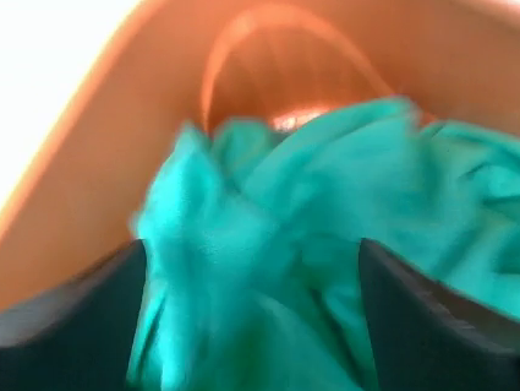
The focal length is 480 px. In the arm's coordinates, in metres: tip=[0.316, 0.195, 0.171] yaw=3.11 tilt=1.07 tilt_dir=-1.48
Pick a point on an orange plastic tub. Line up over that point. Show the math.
Orange plastic tub: at (284, 28)
Going straight down, the gripper lands at: (273, 259)
Offset right in the picture ≈ 0.005 m
Offset up in the picture ≈ 0.099 m
Picture right, in the arm's axes = (cos(yaw), sin(yaw)) = (cos(3.11), sin(3.11)) = (-1.000, 0.032)
Picture up, in the arm's axes = (-sin(yaw), cos(yaw)) = (-0.032, -1.000)
Move = offset right × picture right + offset up × picture up = 0.005 × (-1.000, 0.032) + 0.099 × (-0.032, -1.000) = (-0.008, -0.099) m
New position = tip + move = (0.316, 0.195) + (-0.008, -0.099) = (0.308, 0.096) m
Distance to move = √((-0.008)² + (-0.099)²) = 0.099 m
Already lined up (within 0.02 m)? 0.099 ≥ 0.02, so no
